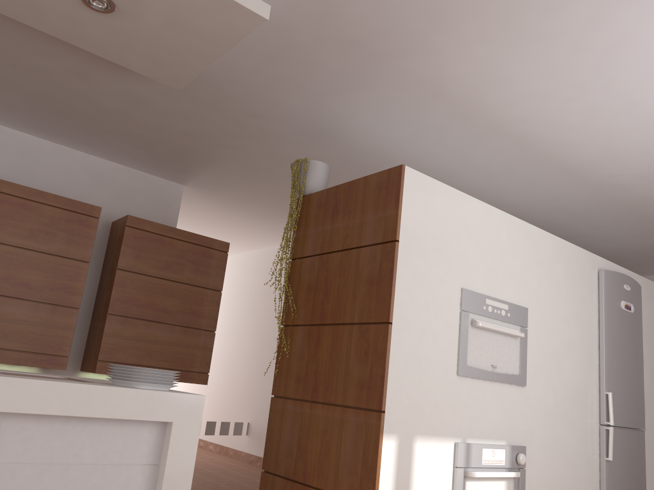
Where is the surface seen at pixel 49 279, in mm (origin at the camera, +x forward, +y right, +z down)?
(3947, -1934, 238)

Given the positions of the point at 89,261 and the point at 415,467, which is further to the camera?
the point at 89,261

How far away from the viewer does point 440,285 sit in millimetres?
2902

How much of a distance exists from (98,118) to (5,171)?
913 millimetres

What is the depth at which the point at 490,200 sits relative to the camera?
4.60 m

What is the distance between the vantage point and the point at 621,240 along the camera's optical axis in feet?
17.2

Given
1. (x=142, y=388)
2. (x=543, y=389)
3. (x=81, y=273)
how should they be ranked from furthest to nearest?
(x=81, y=273) → (x=543, y=389) → (x=142, y=388)

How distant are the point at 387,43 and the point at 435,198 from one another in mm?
819

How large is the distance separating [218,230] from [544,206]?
3.56 meters

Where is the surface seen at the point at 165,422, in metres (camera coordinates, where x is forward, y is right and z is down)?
(1.99, -0.57, 0.62)

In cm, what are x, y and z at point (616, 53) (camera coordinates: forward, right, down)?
(259, 133, -88)

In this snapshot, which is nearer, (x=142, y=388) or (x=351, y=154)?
(x=142, y=388)

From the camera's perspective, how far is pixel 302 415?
297 cm

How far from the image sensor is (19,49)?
3138mm

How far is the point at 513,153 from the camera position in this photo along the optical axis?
371 centimetres

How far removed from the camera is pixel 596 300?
393 cm

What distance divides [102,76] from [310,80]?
1249mm

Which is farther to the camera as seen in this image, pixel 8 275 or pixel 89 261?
pixel 89 261

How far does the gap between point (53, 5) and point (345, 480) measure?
2.49 metres

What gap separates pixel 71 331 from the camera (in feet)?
13.1

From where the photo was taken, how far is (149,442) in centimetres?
194

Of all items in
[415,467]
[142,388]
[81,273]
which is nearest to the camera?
[142,388]

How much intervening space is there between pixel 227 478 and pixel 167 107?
131 inches
